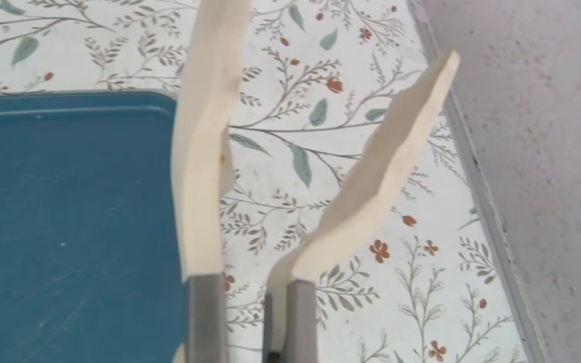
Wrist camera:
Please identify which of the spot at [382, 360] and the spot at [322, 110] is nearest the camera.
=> The spot at [382, 360].
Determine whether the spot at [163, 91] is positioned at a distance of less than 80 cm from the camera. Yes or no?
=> Yes.
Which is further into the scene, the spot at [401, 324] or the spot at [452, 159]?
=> The spot at [452, 159].
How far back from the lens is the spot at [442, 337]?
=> 30.0 cm.
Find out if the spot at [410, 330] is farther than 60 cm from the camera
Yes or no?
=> No.
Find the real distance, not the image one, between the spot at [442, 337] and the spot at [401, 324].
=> 3.3 cm.
